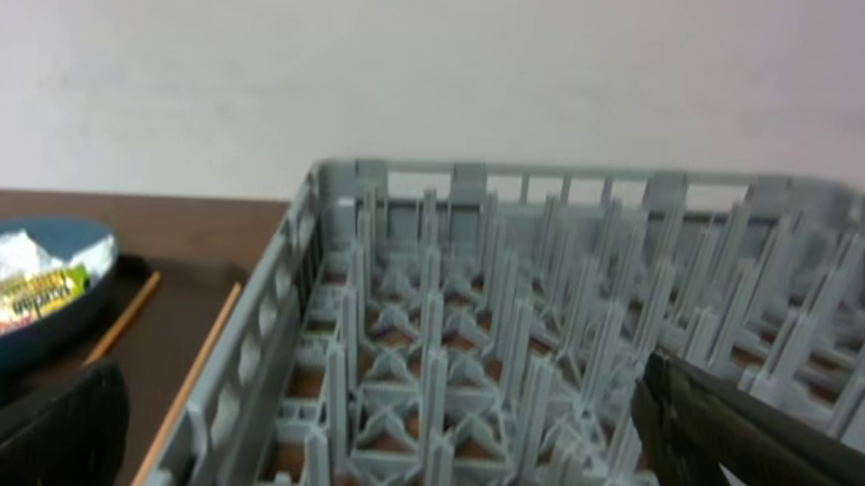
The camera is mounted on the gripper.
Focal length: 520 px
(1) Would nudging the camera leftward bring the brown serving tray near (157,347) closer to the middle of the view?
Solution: Yes.
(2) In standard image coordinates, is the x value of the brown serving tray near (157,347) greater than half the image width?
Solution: No.
